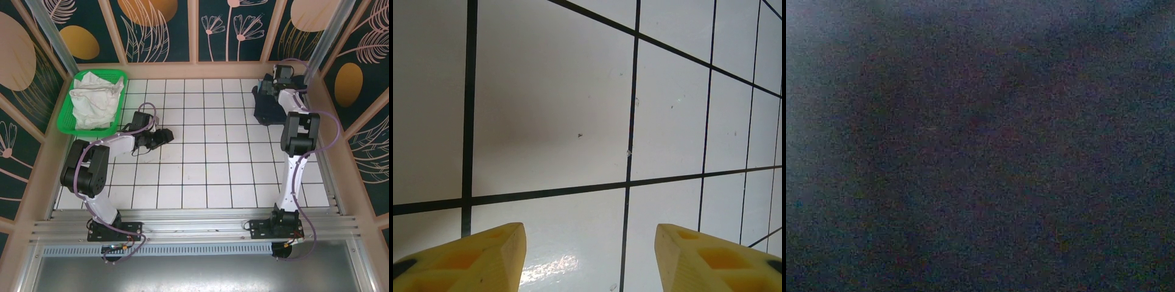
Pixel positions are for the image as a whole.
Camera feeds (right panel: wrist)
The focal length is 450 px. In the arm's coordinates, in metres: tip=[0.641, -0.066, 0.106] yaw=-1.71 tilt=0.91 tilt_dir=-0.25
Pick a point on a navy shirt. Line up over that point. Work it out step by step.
Navy shirt: at (982, 167)
Going straight down, the gripper lands at: (957, 277)
Gap right in the image ≈ 0.008 m
Gap up in the image ≈ 0.028 m
Image right, in the arm's axes = (cos(yaw), sin(yaw)) = (cos(-1.71), sin(-1.71)) = (-0.139, -0.990)
Image up, in the arm's axes = (-sin(yaw), cos(yaw)) = (0.990, -0.139)
Move = gap right × image right + gap up × image up = 0.008 × (-0.139, -0.990) + 0.028 × (0.990, -0.139) = (0.027, -0.012) m
Goal = tip + move = (0.641, -0.066) + (0.027, -0.012) = (0.668, -0.078) m
Length of the move = √(0.027² + (-0.012)²) = 0.030 m
Lined up already (within 0.02 m)? 0.030 ≥ 0.02, so no
